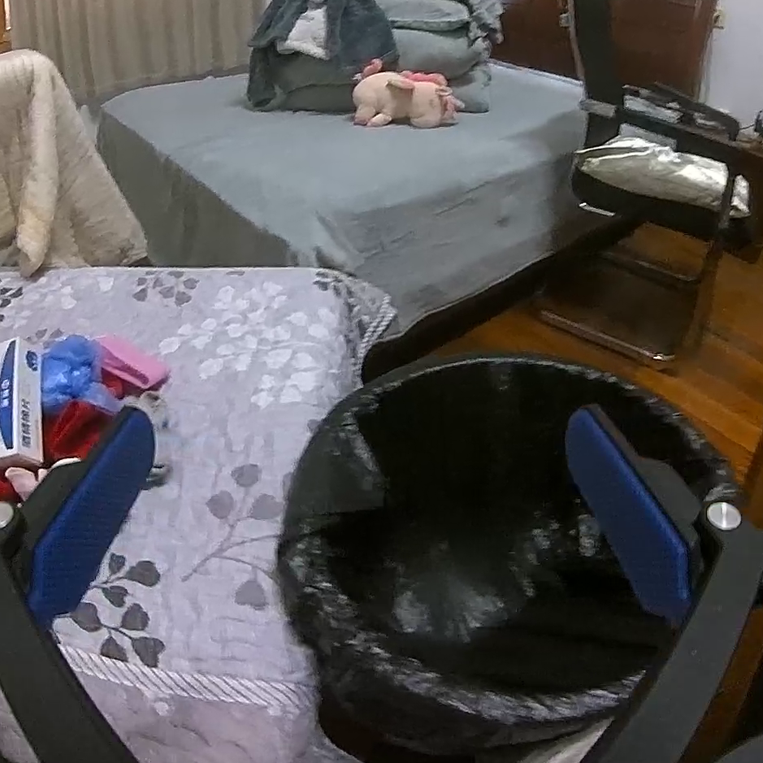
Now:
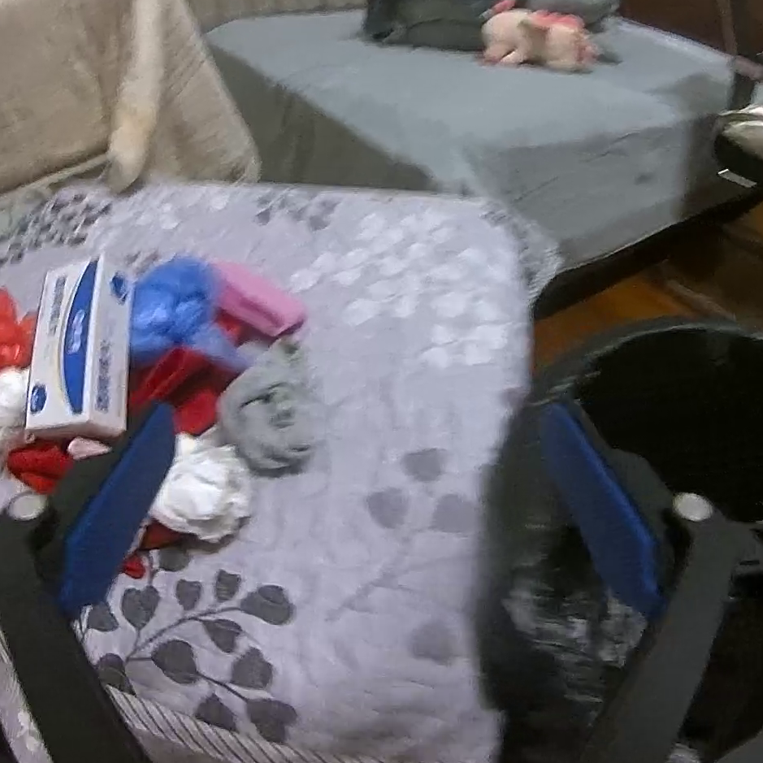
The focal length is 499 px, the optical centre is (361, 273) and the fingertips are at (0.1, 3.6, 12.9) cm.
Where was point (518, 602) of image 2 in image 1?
[294, 559]
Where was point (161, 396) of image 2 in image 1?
[66, 436]
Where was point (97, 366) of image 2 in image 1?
[21, 416]
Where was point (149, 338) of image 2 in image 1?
[54, 395]
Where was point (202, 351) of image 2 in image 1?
[92, 403]
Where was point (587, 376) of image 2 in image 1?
[369, 408]
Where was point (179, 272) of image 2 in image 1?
[73, 347]
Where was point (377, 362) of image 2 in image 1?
[219, 405]
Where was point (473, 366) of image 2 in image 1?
[287, 404]
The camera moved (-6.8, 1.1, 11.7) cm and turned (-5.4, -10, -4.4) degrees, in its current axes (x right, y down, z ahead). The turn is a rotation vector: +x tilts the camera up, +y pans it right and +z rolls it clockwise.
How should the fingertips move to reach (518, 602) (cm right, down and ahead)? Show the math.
Match in image 1: (294, 559)
Lens distortion: too large to triangulate
Depth ≈ 16.2 cm
Right of the camera ≈ 6.4 cm
Down from the camera ≈ 13.3 cm
Offset = (right, down, depth) - fingertips = (6.4, 13.3, 16.2) - (0.1, 3.6, 12.9) = (6.3, 9.7, 3.3) cm
Between the fingers? no
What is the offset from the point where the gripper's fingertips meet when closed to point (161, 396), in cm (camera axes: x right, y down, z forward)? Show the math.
Match in image 1: (66, 436)
Lens distortion: too large to triangulate
Depth ≈ 26.7 cm
Right of the camera ≈ -11.6 cm
Down from the camera ≈ 7.1 cm
Offset = (right, down, depth) - fingertips = (-11.6, 7.1, 26.7) - (0.1, 3.6, 12.9) = (-11.7, 3.5, 13.8) cm
Between the fingers? no
